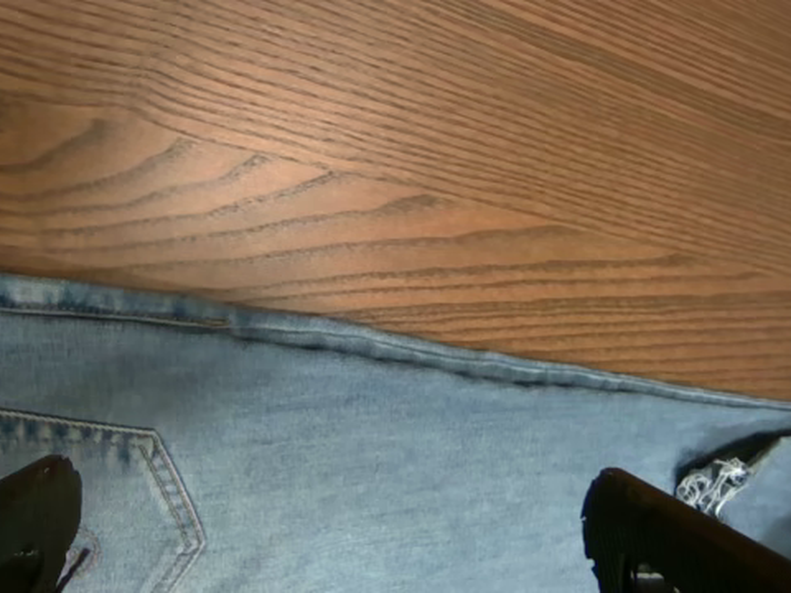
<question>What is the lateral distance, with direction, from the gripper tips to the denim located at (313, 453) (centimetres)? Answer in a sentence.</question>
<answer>The off-center distance of the denim located at (313, 453) from the gripper centerline is 1.0 centimetres left.</answer>
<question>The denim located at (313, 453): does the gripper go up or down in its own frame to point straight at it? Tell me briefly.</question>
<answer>Move the gripper down.</answer>
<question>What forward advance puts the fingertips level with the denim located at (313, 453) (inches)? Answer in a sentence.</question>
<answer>The axial distance from the jaws to the denim located at (313, 453) is 5.1 inches.</answer>
